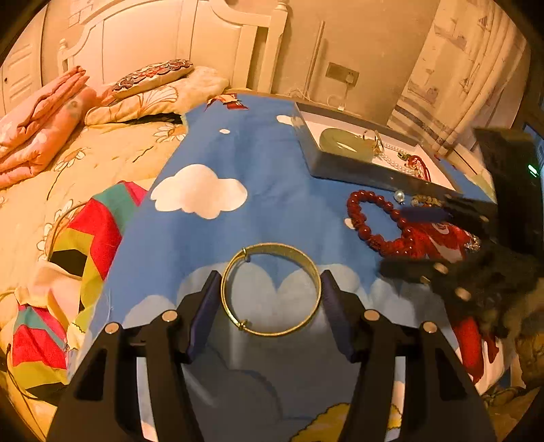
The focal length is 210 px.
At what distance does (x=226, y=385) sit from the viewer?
3.37 inches

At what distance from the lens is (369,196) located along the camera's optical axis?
207 mm

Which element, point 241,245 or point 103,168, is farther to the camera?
point 103,168

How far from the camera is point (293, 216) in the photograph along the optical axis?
0.571 ft

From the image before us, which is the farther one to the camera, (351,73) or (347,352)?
(351,73)

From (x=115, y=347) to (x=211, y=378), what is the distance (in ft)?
0.190

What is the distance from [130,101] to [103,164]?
0.352 m

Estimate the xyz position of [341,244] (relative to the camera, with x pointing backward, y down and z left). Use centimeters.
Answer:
(-16.3, 1.7, -5.7)

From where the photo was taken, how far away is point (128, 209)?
0.970ft

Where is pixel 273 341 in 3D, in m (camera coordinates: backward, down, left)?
(-0.106, 0.067, -0.002)

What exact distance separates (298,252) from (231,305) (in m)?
0.058

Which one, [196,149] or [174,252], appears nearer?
[174,252]

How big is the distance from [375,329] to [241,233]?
0.364 feet

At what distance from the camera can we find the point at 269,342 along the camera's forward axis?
0.106 m

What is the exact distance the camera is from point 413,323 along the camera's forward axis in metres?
0.124

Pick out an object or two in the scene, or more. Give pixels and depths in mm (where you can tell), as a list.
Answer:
- gold bangle [271,289]
- blue cloud cloth [211,235]: 145 mm

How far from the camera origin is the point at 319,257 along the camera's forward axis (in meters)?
0.151

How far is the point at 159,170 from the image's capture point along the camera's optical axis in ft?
1.340
